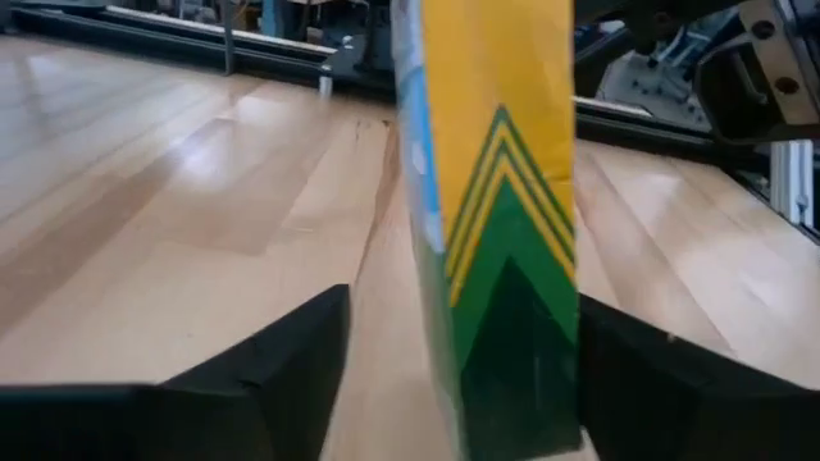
the yellow-and-green crayon box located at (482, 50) distance from lens (centimeters)	6.9
in-plane offset from the tool axis to the yellow-and-green crayon box (centimeters; count right and up as positive)	0.2, 6.1
